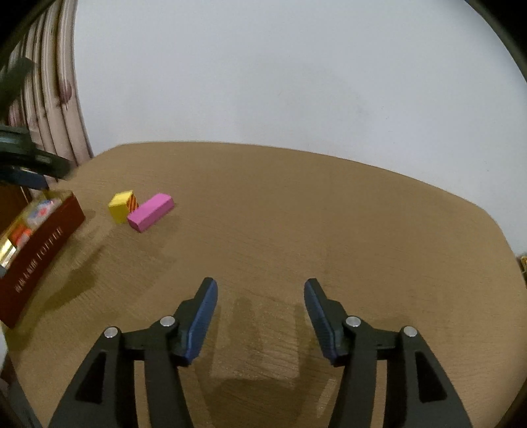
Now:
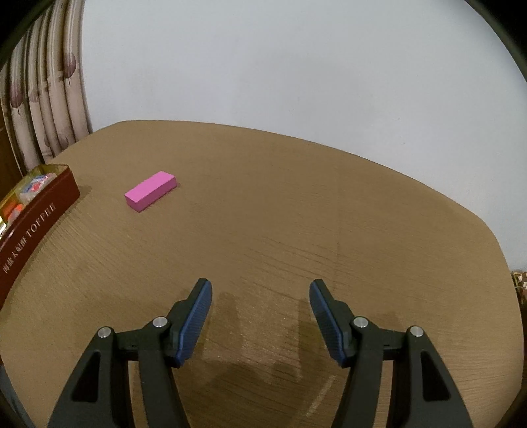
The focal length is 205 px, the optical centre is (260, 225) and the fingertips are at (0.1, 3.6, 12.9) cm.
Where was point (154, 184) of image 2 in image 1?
[154, 205]
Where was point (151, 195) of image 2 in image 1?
[151, 216]
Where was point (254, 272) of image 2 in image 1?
[250, 279]
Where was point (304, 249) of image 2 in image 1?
[299, 254]
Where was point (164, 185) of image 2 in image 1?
[163, 206]
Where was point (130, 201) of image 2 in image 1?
[132, 222]
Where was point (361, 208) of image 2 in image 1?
[354, 210]
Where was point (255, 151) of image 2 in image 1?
[248, 165]
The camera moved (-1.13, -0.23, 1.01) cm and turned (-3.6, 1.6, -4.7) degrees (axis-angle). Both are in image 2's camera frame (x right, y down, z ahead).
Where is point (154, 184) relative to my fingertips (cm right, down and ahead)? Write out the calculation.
In image 1: (154, 205)
Lens distortion: too large to triangulate
Estimated depth ~ 21.2 cm
Right of the camera ~ -12.4 cm
Down from the camera ~ -4.8 cm
Offset = (right, down, depth) - fingertips = (-12.4, -4.8, 21.2) - (0.1, 3.6, 12.9) = (-12.5, -8.4, 8.3) cm
If I closed now, would that point be between the fingertips? no
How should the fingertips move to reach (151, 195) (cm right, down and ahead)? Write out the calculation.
In image 1: (151, 216)
Lens distortion: too large to triangulate
Estimated depth ~ 20.4 cm
Right of the camera ~ -12.2 cm
Down from the camera ~ -3.3 cm
Offset = (right, down, depth) - fingertips = (-12.2, -3.3, 20.4) - (0.1, 3.6, 12.9) = (-12.3, -6.9, 7.5) cm
If I closed now, would that point be between the fingertips? no
